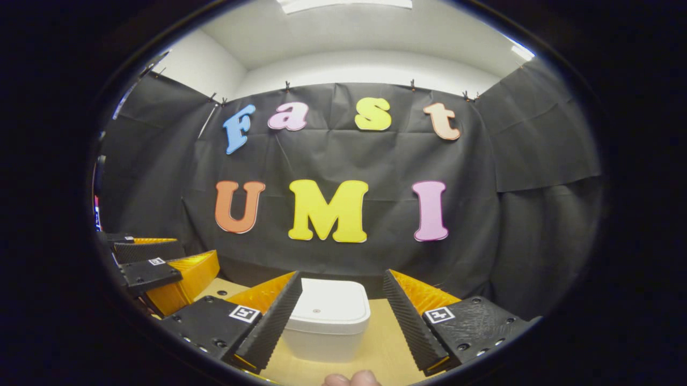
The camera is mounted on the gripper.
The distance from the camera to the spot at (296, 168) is 0.78 m.
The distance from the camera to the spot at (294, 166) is 0.79 m.
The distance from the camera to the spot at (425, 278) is 0.69 m.
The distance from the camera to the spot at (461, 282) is 0.65 m.
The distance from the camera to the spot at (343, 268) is 0.72 m.
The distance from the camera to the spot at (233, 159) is 0.80 m.
